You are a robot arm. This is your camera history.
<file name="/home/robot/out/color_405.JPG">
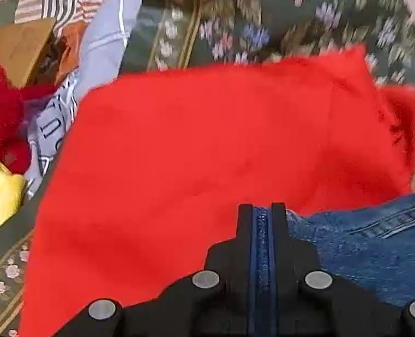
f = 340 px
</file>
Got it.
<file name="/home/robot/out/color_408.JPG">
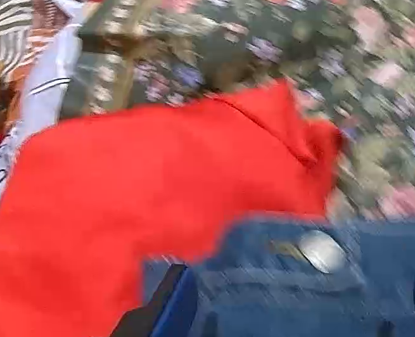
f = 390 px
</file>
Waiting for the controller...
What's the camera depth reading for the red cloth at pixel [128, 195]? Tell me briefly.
Depth: 231 mm.
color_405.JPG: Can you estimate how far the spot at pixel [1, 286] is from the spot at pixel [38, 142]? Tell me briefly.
Estimated: 192 mm.
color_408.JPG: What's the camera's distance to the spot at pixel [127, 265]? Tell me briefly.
Estimated at 202 mm.
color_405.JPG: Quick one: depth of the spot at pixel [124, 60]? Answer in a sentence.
It's about 278 mm away.
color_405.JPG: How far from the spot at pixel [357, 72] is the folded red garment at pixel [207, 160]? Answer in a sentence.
I'd say 110 mm.
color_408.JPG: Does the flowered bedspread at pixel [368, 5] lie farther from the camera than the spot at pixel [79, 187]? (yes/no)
Yes
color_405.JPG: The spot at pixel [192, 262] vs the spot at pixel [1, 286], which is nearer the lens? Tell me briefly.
The spot at pixel [192, 262], it seems.
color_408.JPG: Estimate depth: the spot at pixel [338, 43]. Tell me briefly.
344 mm, roughly.
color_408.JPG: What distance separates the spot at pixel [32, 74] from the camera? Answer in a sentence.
That's 369 mm.
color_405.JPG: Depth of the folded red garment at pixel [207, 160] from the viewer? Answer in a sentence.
I'd estimate 187 mm.
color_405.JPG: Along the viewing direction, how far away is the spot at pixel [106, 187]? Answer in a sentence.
It's 190 mm away.
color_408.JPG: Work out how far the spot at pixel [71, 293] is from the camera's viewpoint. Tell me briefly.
Around 193 mm.
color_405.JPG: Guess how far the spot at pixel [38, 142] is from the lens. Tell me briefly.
Looks like 344 mm.
